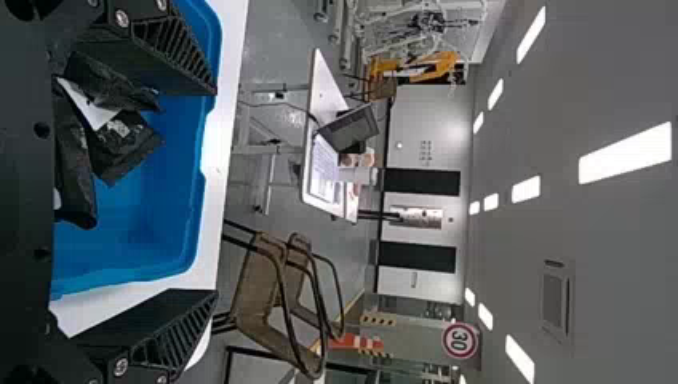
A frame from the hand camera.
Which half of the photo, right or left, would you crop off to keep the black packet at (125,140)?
Right.
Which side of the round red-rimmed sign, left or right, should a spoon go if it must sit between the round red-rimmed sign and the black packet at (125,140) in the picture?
Left.
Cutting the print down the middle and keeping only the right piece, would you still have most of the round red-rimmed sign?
Yes.
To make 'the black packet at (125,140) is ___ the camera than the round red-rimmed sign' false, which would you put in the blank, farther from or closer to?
Farther from.
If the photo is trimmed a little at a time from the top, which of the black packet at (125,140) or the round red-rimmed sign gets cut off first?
The black packet.
